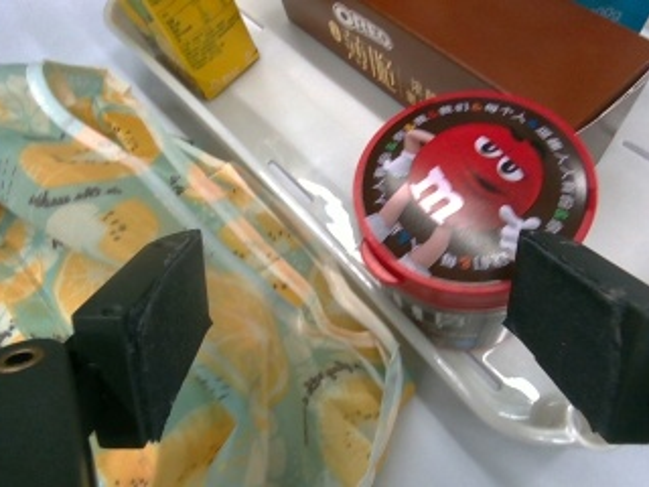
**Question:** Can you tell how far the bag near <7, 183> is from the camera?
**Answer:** 0.157 m

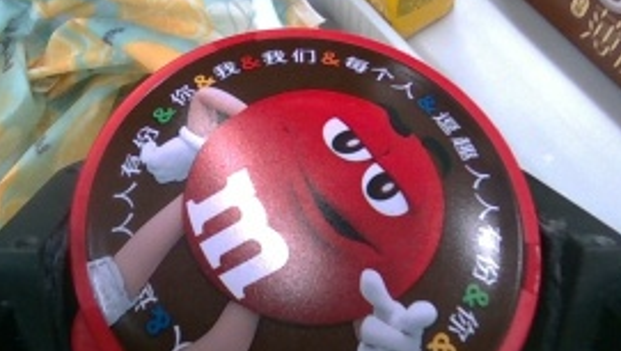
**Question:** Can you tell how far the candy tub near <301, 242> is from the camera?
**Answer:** 0.073 m

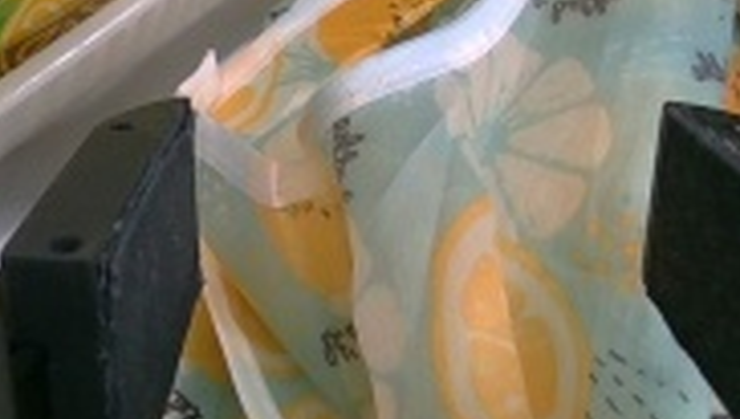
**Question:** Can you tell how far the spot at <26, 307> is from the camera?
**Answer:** 0.072 m

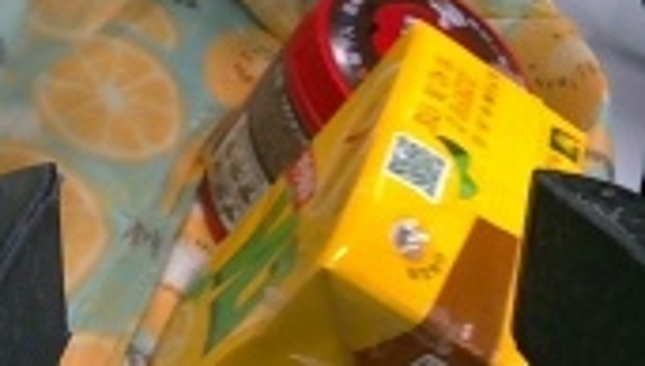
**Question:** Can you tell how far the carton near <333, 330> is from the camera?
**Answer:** 0.125 m

